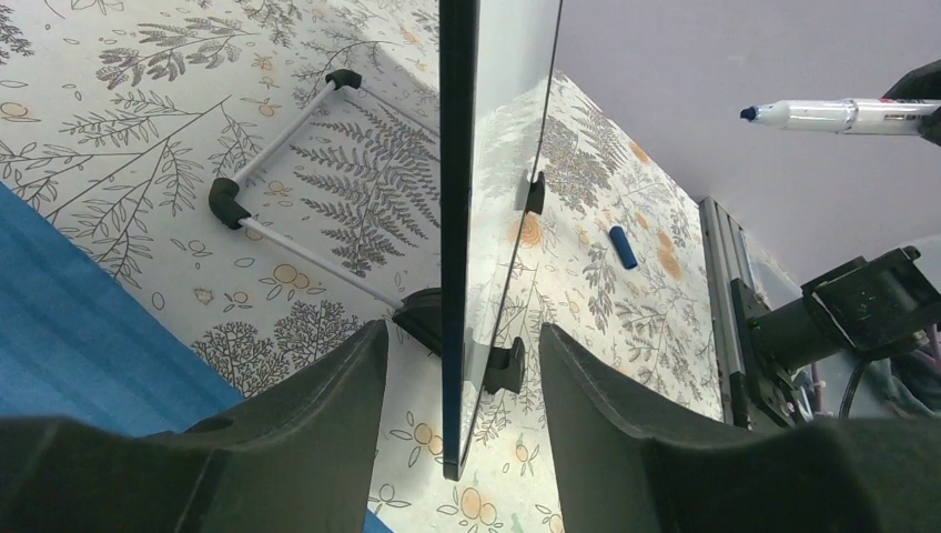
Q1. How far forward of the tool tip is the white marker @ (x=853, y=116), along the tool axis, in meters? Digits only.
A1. 0.043

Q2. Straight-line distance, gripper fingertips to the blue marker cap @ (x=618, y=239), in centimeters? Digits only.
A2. 34.0

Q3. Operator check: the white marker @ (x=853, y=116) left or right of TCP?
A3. right

